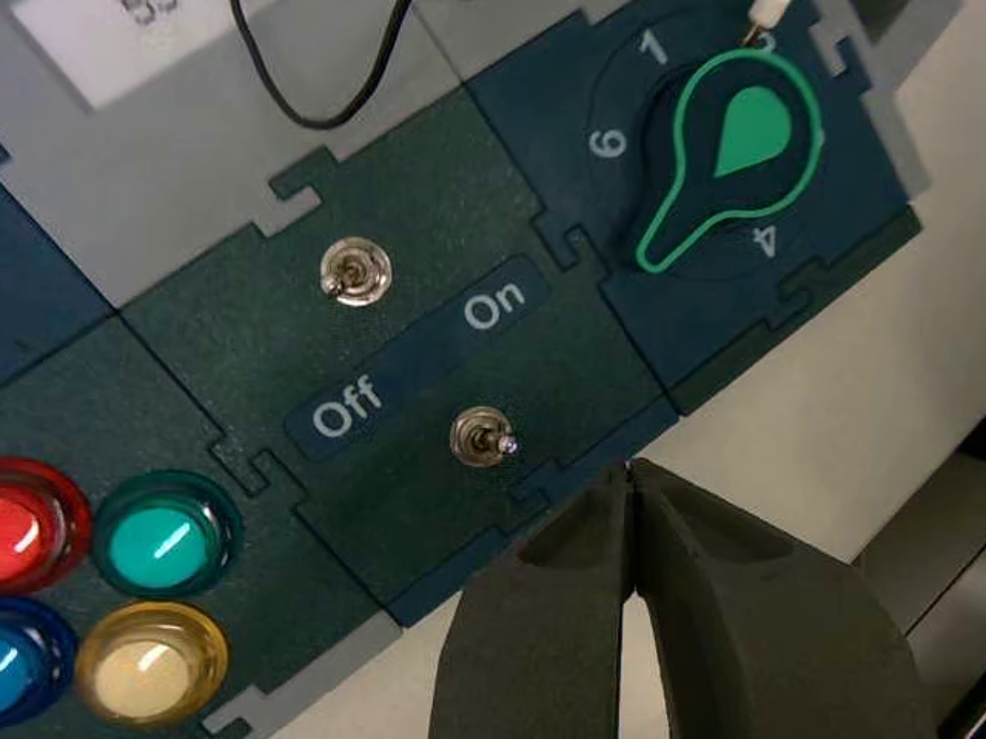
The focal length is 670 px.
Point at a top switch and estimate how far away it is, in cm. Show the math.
Pixel: (353, 273)
Edges: (321, 272), (392, 272)
Size in pixels = 392 - 321 = 71 px
Physical size ~ 1.9 cm
Distance from the camera = focal length * physical size / size in pixels = 670 * 1.9 / 71 = 17.9 cm
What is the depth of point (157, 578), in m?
0.175
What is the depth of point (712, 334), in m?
0.221
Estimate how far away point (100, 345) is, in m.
0.170
